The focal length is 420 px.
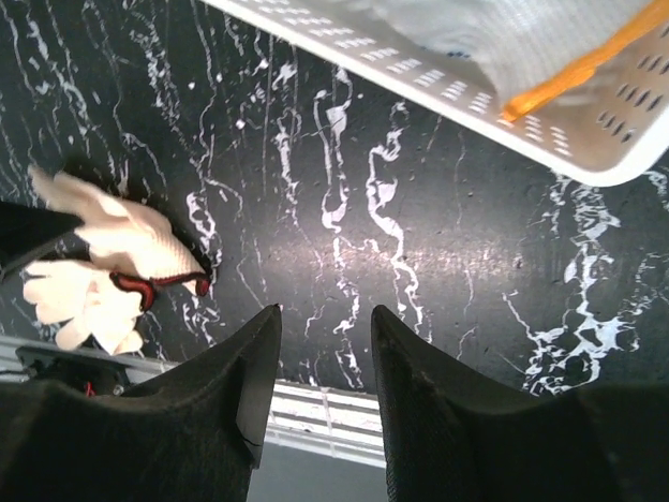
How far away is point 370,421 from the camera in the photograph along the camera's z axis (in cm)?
41.5

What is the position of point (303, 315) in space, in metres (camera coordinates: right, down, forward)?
(-0.028, 0.060, 0.387)

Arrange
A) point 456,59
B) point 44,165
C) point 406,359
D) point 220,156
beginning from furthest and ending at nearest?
point 44,165 > point 220,156 > point 456,59 > point 406,359

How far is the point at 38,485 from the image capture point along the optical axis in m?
0.031

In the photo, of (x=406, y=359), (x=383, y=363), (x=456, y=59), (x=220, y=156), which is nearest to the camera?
(x=406, y=359)

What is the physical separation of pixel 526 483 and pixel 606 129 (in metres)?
0.222

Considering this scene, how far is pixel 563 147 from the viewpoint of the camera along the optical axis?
0.662 feet

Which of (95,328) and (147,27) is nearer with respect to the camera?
(147,27)

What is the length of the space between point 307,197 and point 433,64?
0.135 meters

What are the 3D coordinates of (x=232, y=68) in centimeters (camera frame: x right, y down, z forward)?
(-7.5, -13.5, 31.0)

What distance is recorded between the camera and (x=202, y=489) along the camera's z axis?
6.4 cm

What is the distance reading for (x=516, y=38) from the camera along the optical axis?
20.0cm

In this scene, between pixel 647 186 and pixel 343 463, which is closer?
pixel 647 186

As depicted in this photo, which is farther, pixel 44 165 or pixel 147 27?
pixel 44 165

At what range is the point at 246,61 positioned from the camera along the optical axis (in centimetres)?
30.4

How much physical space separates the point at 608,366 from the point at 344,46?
0.287 m

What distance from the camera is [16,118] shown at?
0.409 metres

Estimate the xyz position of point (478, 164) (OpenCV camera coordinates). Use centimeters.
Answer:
(9.5, -5.7, 27.9)

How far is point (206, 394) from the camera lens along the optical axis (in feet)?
0.228

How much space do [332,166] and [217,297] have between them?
188mm

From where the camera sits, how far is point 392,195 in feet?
1.012

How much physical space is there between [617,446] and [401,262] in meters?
0.301

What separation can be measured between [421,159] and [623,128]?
12.2 centimetres
